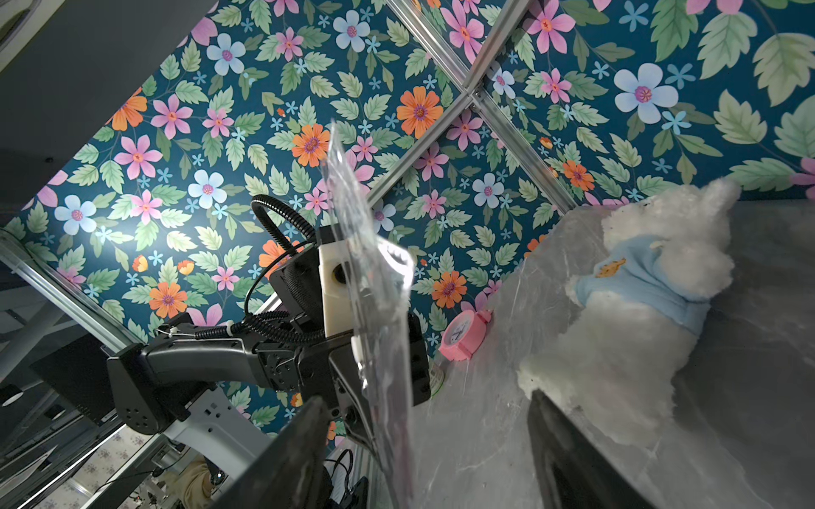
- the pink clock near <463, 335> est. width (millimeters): 89
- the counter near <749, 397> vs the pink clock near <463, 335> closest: counter
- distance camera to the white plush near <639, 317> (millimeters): 277
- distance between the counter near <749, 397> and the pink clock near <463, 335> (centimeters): 42.1
